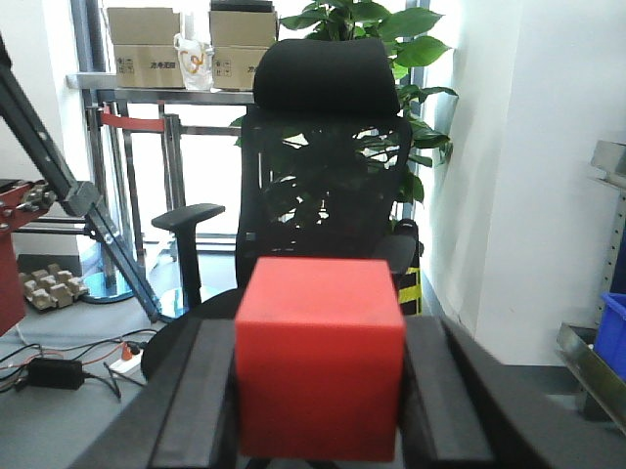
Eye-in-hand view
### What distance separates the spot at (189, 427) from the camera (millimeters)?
I'd say 72 millimeters.

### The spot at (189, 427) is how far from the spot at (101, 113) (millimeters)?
2172 millimeters or so.

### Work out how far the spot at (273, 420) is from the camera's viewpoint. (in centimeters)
9.0 centimeters from the camera.

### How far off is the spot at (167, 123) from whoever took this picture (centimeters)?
Somewhere near 182.2 centimeters.

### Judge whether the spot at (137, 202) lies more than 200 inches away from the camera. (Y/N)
N.

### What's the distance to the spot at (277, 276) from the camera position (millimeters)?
It's 98 millimeters away.

